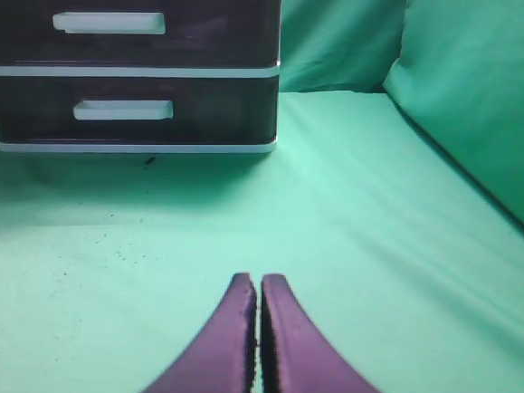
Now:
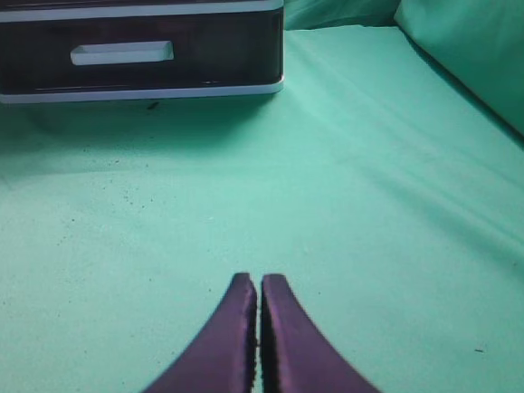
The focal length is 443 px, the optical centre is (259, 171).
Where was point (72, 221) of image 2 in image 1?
[64, 275]
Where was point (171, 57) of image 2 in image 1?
[171, 116]
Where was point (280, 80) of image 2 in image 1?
[273, 140]
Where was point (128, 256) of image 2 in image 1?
[118, 314]
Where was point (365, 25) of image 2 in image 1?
[355, 91]
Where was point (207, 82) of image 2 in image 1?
[204, 140]
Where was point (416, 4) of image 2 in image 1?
[404, 74]
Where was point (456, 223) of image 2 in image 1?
[442, 291]
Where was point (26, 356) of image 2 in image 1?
out of view
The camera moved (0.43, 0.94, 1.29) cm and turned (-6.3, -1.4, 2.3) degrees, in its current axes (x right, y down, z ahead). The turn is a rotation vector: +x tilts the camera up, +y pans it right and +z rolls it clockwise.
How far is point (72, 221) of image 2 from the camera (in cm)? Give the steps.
Match in image 1: (64, 275)
Lens distortion: small
With the camera's turn undone = (64, 275) rotated by (6.3, 1.4, -2.3) degrees = (84, 231)
Shift in x = 84 - 72 = 12 px
Pixels from centre = 84 - 259 = -175 px
Depth = (focal length * move right - pixels from centre * move ahead) / shift = (443 * 0.43 - (-175) * 1.29) / 12 = (190.49 - (-225.75)) / 12 = 416.24 / 12 = 34.7 cm
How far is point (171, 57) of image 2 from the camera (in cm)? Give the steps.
Match in image 1: (171, 116)
Lens distortion: small
With the camera's turn undone = (171, 116) rotated by (6.3, 1.4, -2.3) degrees = (177, 69)
Shift in y = 69 - 57 = 12 px
Pixels from centre = 69 - 171 = -102 px
Depth = (focal length * move down - pixels from centre * move ahead) / shift = (443 * 0.94 - (-102) * 1.29) / 12 = (416.42 - (-131.58)) / 12 = 548 / 12 = 45.7 cm
